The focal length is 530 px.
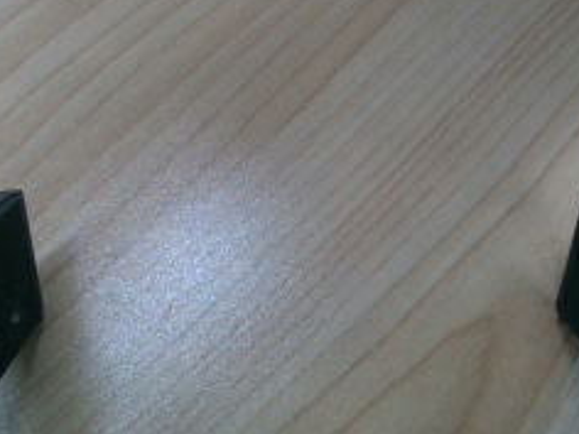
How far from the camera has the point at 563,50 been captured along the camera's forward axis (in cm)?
12.2

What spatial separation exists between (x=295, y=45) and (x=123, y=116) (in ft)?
0.134

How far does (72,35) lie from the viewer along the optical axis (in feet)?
0.383

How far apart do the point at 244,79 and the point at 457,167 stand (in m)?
0.048

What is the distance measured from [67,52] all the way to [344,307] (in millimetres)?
81

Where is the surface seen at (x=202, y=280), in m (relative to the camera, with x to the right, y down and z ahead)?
(-0.016, 0.012, 0.096)

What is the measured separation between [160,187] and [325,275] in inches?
1.42

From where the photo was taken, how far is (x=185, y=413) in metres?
0.087

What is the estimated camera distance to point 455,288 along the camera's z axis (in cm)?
9.8

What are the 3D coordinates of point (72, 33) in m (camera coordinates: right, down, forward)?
(-0.049, -0.042, 0.117)

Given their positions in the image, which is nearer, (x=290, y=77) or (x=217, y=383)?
(x=217, y=383)

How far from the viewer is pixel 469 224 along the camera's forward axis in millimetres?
103

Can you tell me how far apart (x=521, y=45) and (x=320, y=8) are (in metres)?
0.046

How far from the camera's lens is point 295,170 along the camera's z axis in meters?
0.106

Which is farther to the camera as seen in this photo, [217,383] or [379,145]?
[379,145]

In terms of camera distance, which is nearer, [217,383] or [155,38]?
[217,383]

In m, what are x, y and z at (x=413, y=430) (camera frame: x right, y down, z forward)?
(0.020, 0.035, 0.088)

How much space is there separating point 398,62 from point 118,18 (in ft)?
0.210

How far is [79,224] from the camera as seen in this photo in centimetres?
9.9

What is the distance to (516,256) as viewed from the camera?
0.101 m

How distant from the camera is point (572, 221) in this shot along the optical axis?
0.105 m
